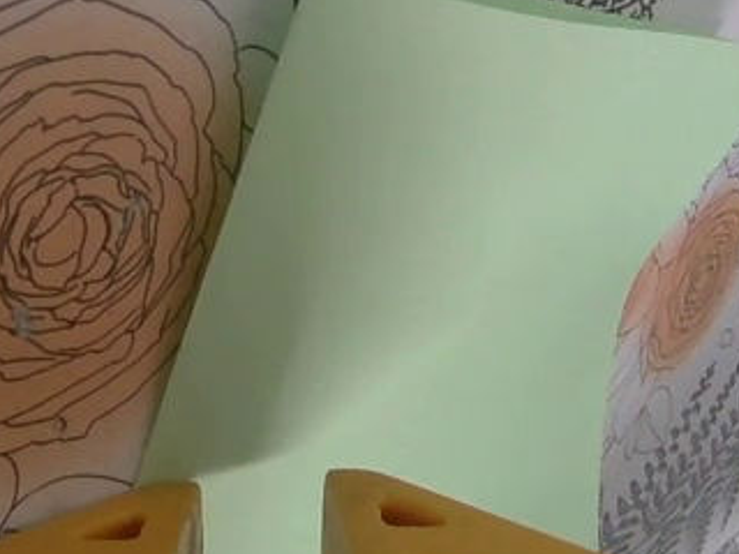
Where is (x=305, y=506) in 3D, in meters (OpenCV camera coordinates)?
(-0.008, 0.027, 0.110)

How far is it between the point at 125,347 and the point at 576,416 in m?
0.099

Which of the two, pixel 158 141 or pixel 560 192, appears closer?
pixel 158 141

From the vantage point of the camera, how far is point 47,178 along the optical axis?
6.5 cm

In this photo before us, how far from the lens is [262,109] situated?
0.078 m

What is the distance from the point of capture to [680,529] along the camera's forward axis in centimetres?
25.8

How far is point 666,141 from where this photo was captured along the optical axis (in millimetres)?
135

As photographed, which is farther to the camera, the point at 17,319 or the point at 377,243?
the point at 377,243

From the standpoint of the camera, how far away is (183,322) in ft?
0.272

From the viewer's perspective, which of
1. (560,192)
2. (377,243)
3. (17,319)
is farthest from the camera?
(560,192)

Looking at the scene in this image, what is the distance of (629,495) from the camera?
0.693 ft

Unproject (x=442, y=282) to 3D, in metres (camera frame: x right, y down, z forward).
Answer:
(0.008, 0.001, 0.109)

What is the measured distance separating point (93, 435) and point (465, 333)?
0.175 ft

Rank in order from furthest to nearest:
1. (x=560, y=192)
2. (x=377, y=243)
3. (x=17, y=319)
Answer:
(x=560, y=192)
(x=377, y=243)
(x=17, y=319)

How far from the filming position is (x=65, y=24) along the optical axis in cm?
6.1

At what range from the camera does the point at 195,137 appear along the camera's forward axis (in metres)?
0.074

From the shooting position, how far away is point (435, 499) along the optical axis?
0.086m

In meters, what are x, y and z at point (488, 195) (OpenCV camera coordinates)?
(0.013, -0.010, 0.107)

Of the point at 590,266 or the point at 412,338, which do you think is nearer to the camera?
the point at 412,338

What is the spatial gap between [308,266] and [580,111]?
0.142 feet

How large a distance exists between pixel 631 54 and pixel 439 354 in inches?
1.73

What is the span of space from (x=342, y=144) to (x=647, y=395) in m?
0.127

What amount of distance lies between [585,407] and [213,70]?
0.107 meters
